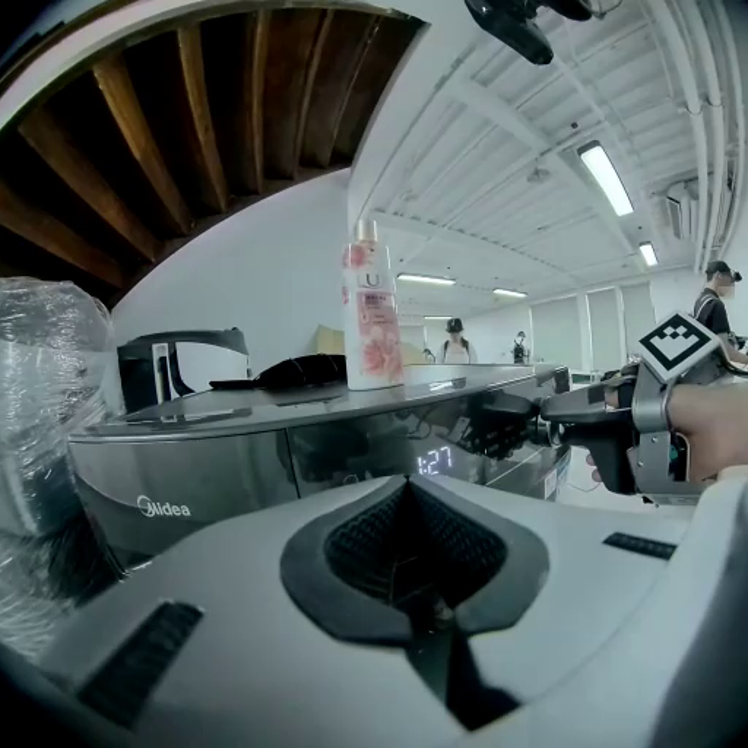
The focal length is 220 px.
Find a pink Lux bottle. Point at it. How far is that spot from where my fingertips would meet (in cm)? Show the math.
Where the fingertips would meet: pixel (417, 470), depth ≈ 11.0 cm
Pink Lux bottle: pixel (373, 333), depth ≈ 25.5 cm
Ahead = object depth - fingertip depth = 25.5 - 11.0 = 14.5 cm
Right of the fingertips ≈ -4.2 cm
Down from the fingertips ≈ -9.5 cm
Straight-line distance = √(ahead² + right² + down²) = √(14.5² + (-4.2)² + (-9.5)²) = 17.8 cm
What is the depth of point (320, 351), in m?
0.898
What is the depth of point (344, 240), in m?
1.522
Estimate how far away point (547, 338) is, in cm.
566.3
